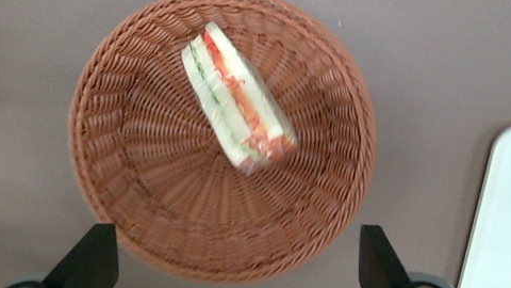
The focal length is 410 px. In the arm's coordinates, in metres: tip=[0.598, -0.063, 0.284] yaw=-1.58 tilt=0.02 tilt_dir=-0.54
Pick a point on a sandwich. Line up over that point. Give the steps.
Sandwich: pixel (237, 109)
Going straight down, the gripper lands at: (253, 137)
Error right in the picture ≈ -0.012 m
Error up in the picture ≈ 0.019 m
Picture right, in the arm's axes = (cos(yaw), sin(yaw)) = (cos(-1.58), sin(-1.58)) = (-0.009, -1.000)
Picture up, in the arm's axes = (-sin(yaw), cos(yaw)) = (1.000, -0.009)
Move = error right × picture right + error up × picture up = -0.012 × (-0.009, -1.000) + 0.019 × (1.000, -0.009) = (0.019, 0.012) m
New position = tip + move = (0.598, -0.063) + (0.019, 0.012) = (0.617, -0.051) m
Length of the move = √(0.019² + 0.012²) = 0.022 m
Already lined up (within 0.02 m)? 0.022 ≥ 0.02, so no
